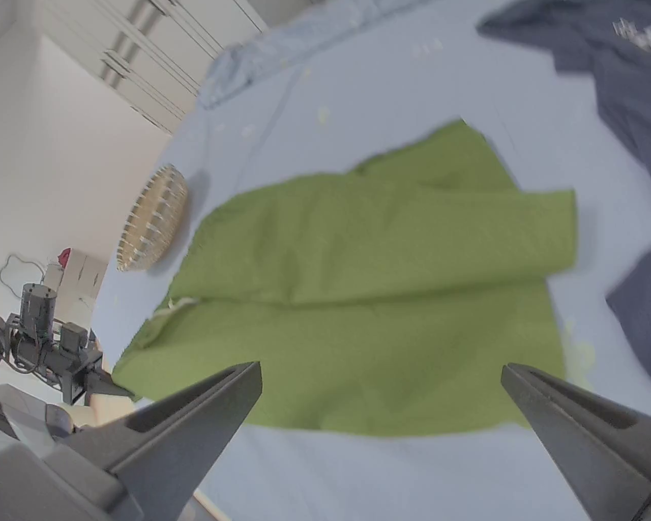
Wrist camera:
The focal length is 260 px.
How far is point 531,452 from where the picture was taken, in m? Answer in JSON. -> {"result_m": 0.114}
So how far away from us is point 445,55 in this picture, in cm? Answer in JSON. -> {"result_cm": 28.9}
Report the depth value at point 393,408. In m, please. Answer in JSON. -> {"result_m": 0.170}
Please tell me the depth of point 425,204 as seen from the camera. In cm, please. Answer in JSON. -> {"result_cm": 20.2}
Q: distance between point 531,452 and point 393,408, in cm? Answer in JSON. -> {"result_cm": 9.9}
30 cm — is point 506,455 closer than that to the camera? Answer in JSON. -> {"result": true}
